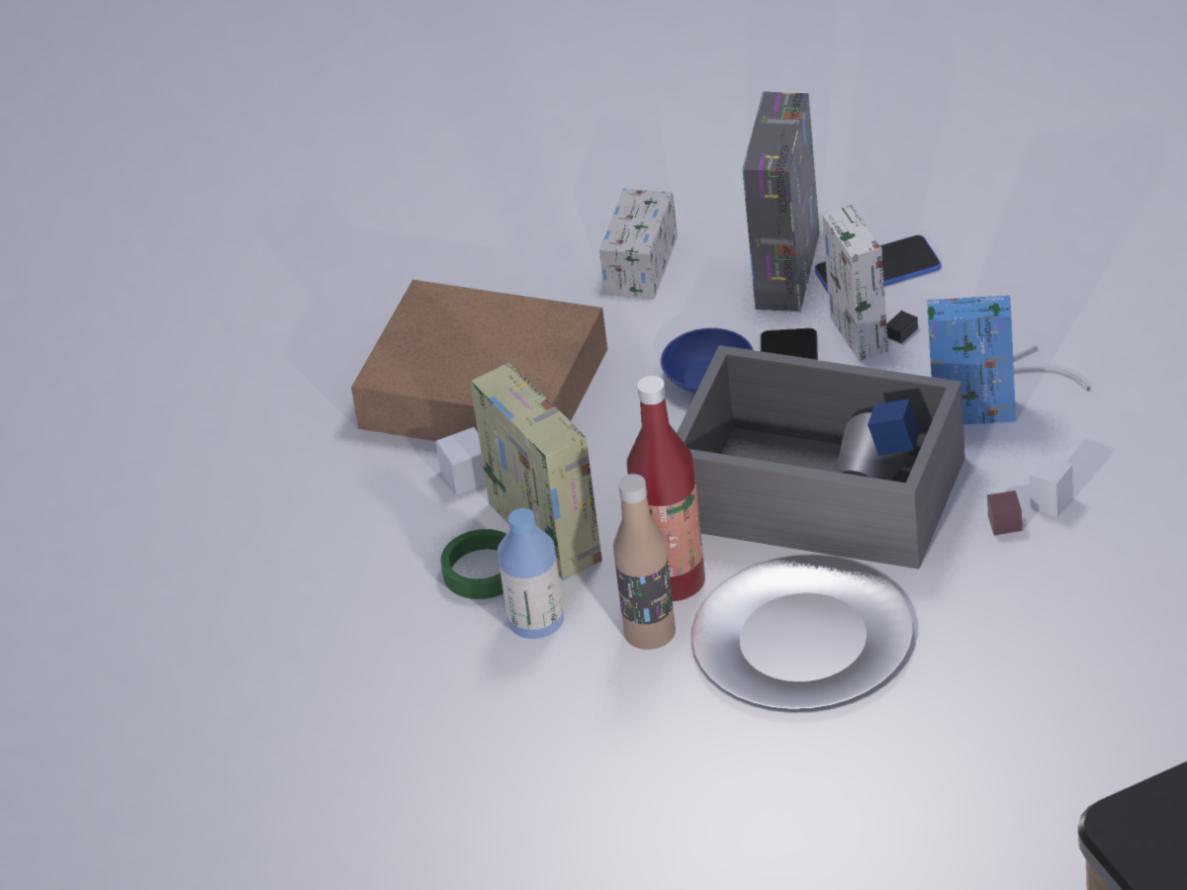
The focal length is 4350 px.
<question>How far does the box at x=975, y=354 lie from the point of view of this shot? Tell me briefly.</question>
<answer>Maybe 5.17 m.</answer>
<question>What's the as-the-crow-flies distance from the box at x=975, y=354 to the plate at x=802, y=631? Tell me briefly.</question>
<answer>About 0.42 m apart.</answer>
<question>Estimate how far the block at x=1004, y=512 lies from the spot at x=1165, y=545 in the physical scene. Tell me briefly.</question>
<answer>Estimated: 0.19 m.</answer>
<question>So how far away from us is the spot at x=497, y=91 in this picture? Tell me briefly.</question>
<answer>5.84 m from the camera.</answer>
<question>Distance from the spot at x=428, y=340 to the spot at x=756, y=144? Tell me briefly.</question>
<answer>Around 0.47 m.</answer>
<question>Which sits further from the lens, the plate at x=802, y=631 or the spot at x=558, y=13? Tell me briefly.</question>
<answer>It would be the spot at x=558, y=13.</answer>
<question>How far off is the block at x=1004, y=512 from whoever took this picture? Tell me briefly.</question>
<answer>About 5.07 m.</answer>
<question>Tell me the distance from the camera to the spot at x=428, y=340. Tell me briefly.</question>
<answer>The depth is 5.35 m.</answer>
